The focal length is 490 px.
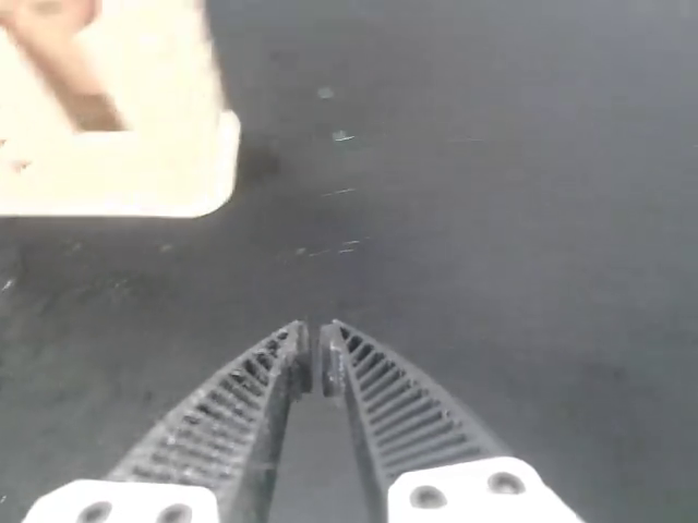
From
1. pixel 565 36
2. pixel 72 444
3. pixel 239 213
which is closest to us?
pixel 72 444

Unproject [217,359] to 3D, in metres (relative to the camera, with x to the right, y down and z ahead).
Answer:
(-0.061, 0.042, 0.211)

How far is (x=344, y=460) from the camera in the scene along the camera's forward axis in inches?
7.74

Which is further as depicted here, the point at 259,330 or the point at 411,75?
the point at 411,75

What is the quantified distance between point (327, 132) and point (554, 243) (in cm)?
13.3

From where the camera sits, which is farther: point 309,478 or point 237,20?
point 237,20

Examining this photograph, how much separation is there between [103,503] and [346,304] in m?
0.156

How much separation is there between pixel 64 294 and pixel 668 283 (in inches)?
10.98

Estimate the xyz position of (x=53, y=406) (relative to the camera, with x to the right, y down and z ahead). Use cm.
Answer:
(-12.2, 5.8, 19.7)

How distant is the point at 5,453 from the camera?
0.620ft

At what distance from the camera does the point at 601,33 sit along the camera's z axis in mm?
317

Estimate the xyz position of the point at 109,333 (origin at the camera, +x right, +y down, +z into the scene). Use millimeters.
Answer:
(-108, 31, 213)

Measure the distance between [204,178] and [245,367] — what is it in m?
0.145

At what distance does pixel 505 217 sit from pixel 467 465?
0.615ft

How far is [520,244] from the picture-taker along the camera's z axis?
0.797 feet

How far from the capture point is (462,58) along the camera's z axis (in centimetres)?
30.2

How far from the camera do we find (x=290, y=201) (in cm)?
25.0

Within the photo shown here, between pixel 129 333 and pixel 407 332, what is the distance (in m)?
0.121

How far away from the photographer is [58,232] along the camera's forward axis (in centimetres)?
23.5

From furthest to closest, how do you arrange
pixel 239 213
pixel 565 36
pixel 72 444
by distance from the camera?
pixel 565 36 > pixel 239 213 > pixel 72 444

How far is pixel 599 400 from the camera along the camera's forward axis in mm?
209

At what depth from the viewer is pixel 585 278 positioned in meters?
0.236
